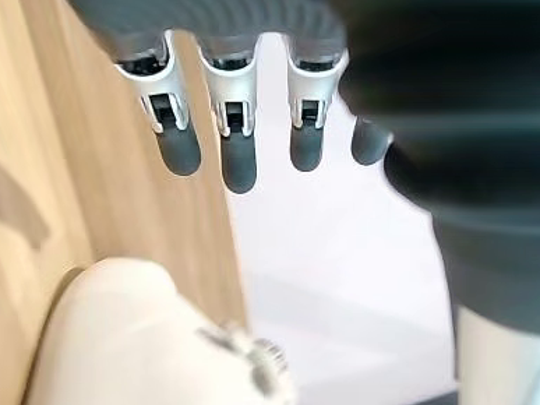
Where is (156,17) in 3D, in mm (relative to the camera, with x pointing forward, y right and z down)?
(75, -19, -31)

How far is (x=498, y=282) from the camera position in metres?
0.062

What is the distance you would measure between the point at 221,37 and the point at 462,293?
0.063m

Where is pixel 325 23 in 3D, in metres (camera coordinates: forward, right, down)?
(0.071, 0.009, -0.029)

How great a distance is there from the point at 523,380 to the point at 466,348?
0.011m

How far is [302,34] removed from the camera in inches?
3.04

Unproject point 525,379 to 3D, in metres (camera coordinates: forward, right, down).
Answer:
(0.076, 0.048, 0.033)

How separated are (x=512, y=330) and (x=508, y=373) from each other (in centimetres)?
1.4

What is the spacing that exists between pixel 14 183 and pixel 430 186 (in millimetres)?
107

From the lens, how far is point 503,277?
60 mm

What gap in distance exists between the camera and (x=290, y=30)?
7.5 centimetres

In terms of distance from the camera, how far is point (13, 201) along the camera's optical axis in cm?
11.1

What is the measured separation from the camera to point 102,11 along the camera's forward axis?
0.073 meters

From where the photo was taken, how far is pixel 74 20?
5.99 inches

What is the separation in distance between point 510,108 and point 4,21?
14.2 centimetres

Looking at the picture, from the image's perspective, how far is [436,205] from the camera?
0.061 meters

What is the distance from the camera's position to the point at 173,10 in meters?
0.073

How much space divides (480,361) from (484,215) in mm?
41
